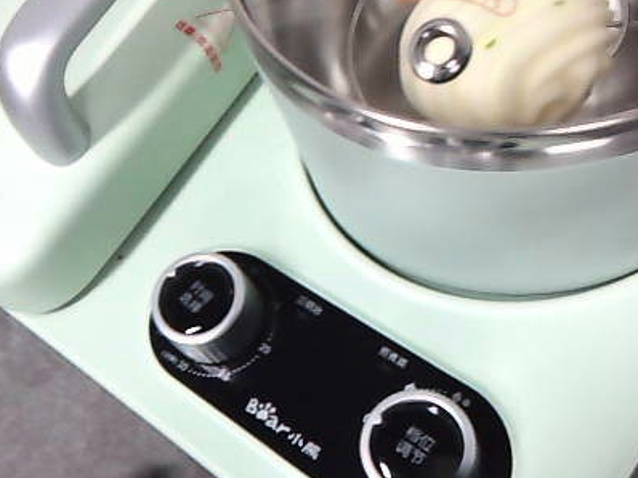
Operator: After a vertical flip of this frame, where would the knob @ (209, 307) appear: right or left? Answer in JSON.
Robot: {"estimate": "left"}
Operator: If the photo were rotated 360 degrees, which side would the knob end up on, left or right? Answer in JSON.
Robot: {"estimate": "left"}
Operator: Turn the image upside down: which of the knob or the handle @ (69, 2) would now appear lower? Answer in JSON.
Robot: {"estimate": "the handle"}
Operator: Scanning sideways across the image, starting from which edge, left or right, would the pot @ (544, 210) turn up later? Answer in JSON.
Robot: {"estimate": "left"}
